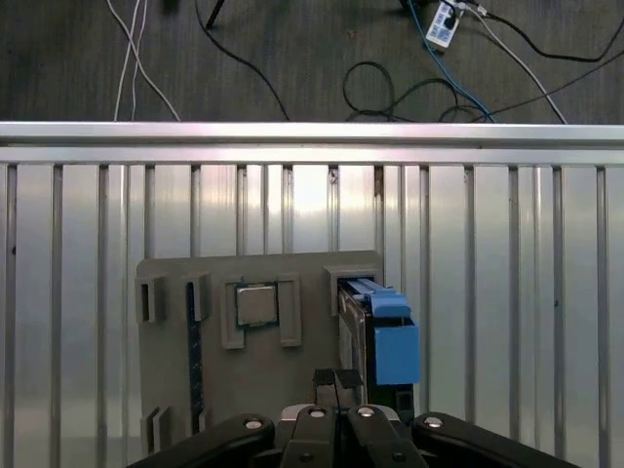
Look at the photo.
Q: How far apart are the chip near (255, 305) and the power strip near (444, 21) in real space, point to point (inches)? Roughly is fine.
A: About 48 inches, straight-line.
Q: Tell me if the chip is wider than 2 inches. Return a boolean.
A: False
Q: Please tell me the depth of the power strip as seen from the camera. Use inches. Roughly is fine.
A: I'd estimate 46 inches.
